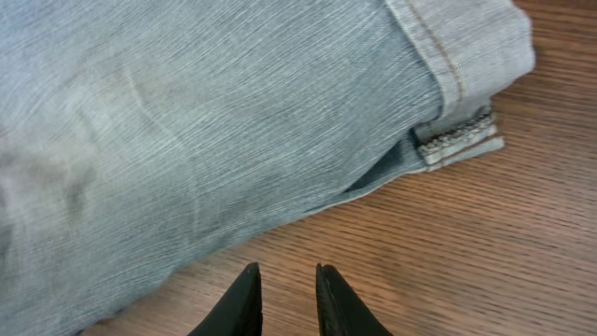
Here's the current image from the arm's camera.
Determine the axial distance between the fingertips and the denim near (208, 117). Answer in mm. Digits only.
83
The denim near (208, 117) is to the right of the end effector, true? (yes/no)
no
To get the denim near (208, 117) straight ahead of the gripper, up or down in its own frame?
up
